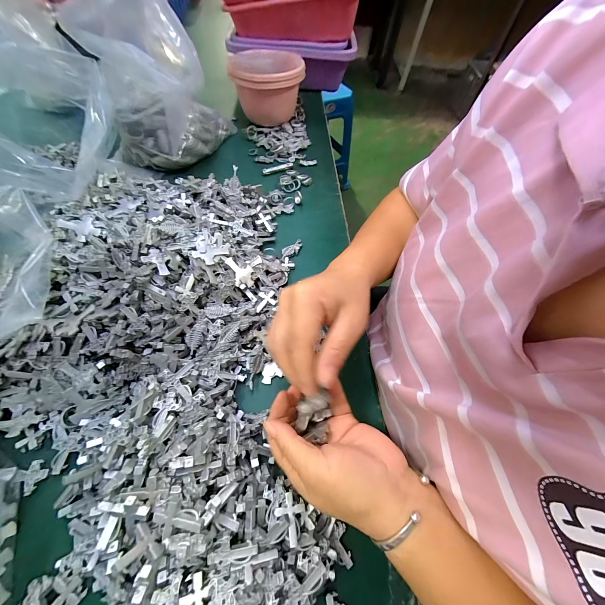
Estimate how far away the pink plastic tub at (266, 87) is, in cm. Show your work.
Endpoints: (227, 73), (305, 73)
Real span ≈ 15.8 cm
Span in the image = 305 - 227 = 78 px
Focal length ≈ 260 px
Depth = focal length · real span / span in the image = 260 · 15.8 / 78 = 52.7 cm
